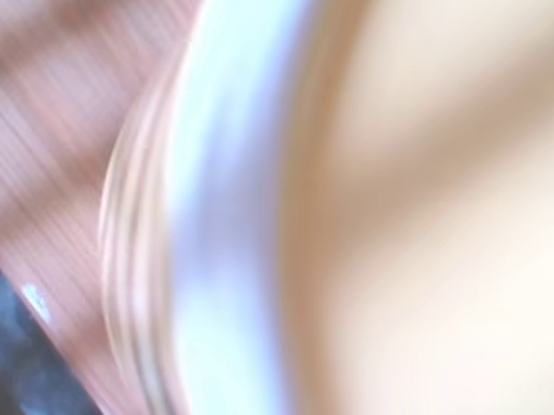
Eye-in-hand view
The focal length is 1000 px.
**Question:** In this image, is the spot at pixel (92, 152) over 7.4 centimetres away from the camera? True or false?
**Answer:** true

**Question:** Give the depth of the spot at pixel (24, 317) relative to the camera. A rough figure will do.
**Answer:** roughly 25 centimetres

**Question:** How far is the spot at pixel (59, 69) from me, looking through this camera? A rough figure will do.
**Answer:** roughly 18 centimetres

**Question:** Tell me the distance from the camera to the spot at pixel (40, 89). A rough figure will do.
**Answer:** roughly 17 centimetres

